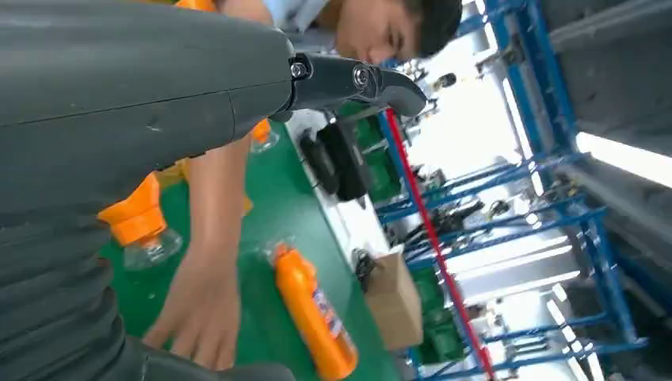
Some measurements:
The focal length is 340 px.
> I want to know how far pixel 113,255 is from the camera. (Unit: cm)
around 36.8 cm
> how far is pixel 113,255 from pixel 150,324 in real life
(Unit: cm)
around 8.7 cm
> If I'm looking through this camera, how far away is pixel 180,174 in cm?
around 51.0 cm
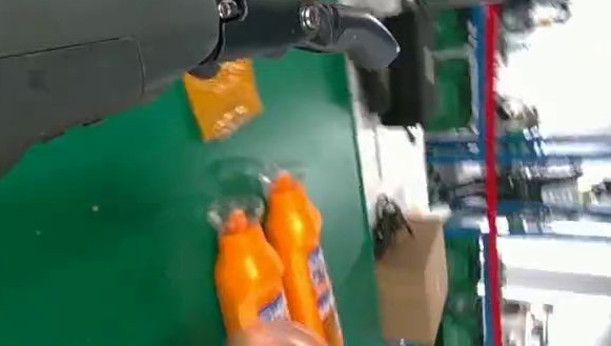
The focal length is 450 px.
> I want to know how far pixel 307,316 is from the camera. (Unit: cm)
around 58.2 cm
> how far is pixel 292,263 from pixel 532,5 in real life
(Unit: cm)
around 357.8 cm
> If I'm looking through this camera, how far away is pixel 532,5 in cm?
around 340.1 cm
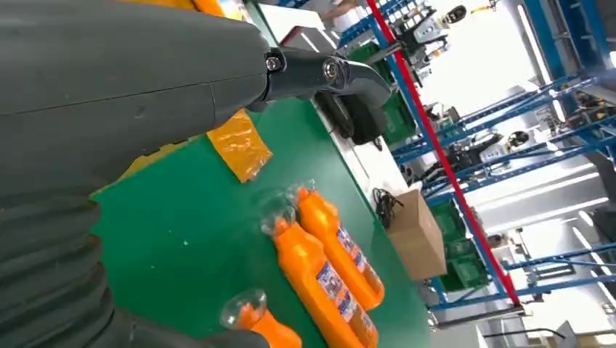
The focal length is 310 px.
> I want to know how far pixel 101,196 is from the camera. (Unit: cm)
around 32.5 cm
> how far is pixel 105,198 from pixel 373,53 in real life
(Unit: cm)
around 222.0 cm
> If I'm looking through this camera, how far away is pixel 107,219 in cm?
around 32.1 cm
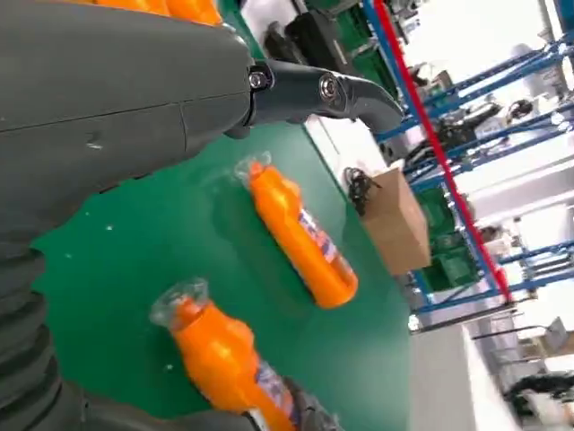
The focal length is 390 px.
> I want to know how far pixel 47,245 is from the camera. (Unit: cm)
around 33.6 cm
> how far is pixel 174,355 from pixel 47,245 in real life
(Unit: cm)
around 16.1 cm
> If I'm looking through this camera, how far away is pixel 210,154 in cm?
around 58.2 cm
